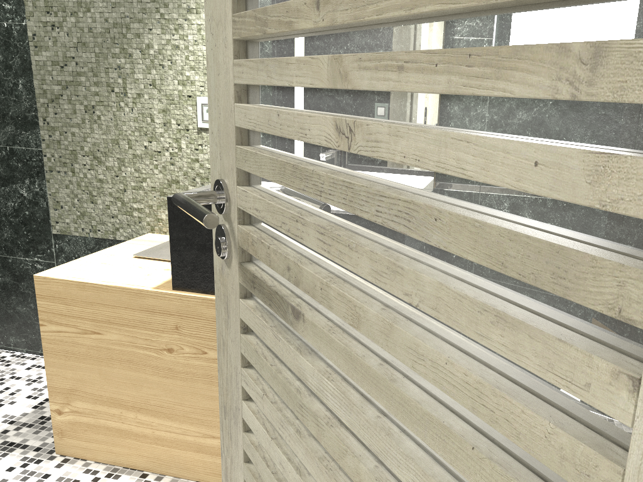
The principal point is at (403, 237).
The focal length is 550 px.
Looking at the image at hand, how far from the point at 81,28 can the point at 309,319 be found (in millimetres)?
2302

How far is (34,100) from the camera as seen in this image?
2.49 metres

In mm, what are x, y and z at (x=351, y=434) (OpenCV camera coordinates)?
(-66, 252, 698)

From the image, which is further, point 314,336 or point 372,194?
point 314,336

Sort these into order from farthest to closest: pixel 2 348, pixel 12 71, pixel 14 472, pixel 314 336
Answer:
pixel 2 348, pixel 12 71, pixel 14 472, pixel 314 336

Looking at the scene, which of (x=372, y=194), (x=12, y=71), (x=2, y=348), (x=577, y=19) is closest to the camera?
(x=577, y=19)

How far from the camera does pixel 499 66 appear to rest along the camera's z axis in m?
0.40

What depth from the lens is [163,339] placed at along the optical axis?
1888 mm

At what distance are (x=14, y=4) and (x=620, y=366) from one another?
2967 mm

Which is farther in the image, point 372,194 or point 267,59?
point 267,59

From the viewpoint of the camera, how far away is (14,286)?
277 centimetres

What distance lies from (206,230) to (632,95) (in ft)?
5.43

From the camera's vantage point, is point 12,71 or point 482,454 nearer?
point 482,454

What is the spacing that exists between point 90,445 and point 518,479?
2.16 metres

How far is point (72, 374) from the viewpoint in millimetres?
2004

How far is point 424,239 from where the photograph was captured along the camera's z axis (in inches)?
19.6

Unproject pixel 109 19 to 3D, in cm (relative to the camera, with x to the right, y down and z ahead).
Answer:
(-125, -92, 233)

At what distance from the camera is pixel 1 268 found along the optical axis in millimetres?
2760

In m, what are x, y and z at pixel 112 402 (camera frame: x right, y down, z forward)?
(-1.06, 0.60, 2.00)

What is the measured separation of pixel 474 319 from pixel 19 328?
10.4 feet

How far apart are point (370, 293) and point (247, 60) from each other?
0.41 meters

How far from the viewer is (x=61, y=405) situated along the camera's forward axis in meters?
2.05

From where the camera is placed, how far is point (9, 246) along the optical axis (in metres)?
2.72
